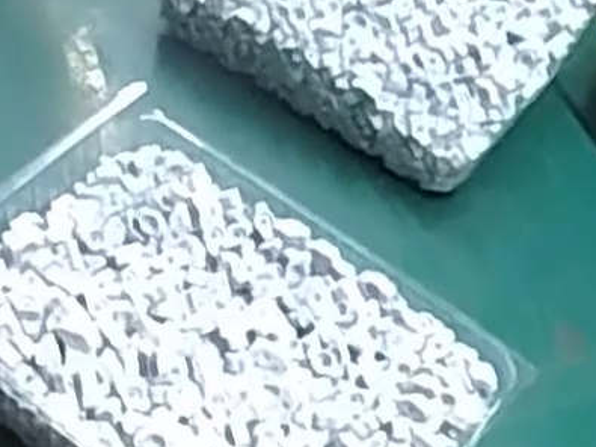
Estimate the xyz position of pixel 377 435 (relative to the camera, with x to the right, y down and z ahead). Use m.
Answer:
(0.026, 0.071, 0.361)

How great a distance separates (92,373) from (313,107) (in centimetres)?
18.6

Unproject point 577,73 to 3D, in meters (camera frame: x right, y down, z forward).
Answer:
(0.130, -0.070, 0.533)

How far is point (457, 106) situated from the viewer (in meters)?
0.464

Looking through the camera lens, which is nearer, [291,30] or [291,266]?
[291,266]

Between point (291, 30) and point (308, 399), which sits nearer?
point (308, 399)

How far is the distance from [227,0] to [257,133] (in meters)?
0.063

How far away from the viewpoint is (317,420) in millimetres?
360

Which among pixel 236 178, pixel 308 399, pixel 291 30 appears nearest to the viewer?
pixel 308 399

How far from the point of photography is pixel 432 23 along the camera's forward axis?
477 mm

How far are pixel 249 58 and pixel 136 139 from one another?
3.67 inches

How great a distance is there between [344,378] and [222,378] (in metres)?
0.042

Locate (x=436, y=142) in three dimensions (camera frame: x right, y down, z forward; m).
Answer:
(0.057, -0.033, 0.460)

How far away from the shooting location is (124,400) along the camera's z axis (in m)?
0.344

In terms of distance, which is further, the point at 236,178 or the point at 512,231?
the point at 512,231

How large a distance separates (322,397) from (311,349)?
19mm

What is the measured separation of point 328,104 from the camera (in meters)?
0.479

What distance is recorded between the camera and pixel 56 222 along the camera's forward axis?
1.253 feet

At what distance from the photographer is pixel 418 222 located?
0.475 metres

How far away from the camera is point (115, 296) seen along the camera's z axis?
1.231ft

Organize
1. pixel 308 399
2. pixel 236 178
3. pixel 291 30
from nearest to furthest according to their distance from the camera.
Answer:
1. pixel 308 399
2. pixel 236 178
3. pixel 291 30

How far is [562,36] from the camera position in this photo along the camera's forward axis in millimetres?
489

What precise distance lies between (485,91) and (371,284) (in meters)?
0.120
